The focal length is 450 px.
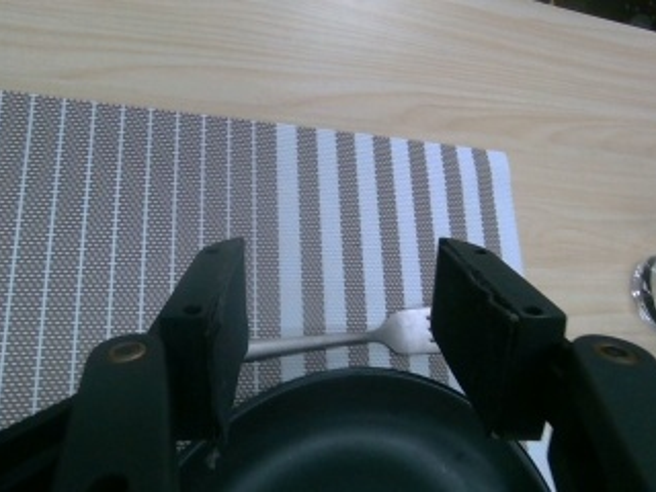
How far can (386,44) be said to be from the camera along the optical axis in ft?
0.909

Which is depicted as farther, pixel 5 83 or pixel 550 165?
pixel 550 165

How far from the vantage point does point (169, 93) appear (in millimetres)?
218

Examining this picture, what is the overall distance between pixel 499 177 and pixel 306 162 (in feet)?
0.416

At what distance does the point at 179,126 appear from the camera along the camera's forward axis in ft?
0.707

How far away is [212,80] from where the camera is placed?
0.228m

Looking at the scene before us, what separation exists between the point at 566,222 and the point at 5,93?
1.056 ft

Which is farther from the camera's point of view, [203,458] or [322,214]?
[322,214]

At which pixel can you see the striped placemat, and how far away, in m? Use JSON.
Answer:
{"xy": [68, 206], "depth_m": 0.188}

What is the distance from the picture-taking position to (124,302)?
188 mm

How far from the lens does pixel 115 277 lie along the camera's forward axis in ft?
0.618

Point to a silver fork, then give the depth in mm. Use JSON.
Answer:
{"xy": [355, 337], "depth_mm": 224}

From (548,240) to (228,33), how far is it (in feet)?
0.746

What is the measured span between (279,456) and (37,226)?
0.142m

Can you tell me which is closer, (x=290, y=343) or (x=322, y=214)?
(x=290, y=343)

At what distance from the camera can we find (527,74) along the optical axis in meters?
0.317

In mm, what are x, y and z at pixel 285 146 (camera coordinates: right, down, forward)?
(-23, -53, 234)

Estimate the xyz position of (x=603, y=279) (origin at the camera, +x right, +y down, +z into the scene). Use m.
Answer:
(0.176, 0.022, 0.297)

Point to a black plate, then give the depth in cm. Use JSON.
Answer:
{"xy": [355, 394], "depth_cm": 19.4}

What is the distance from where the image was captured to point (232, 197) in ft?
0.712
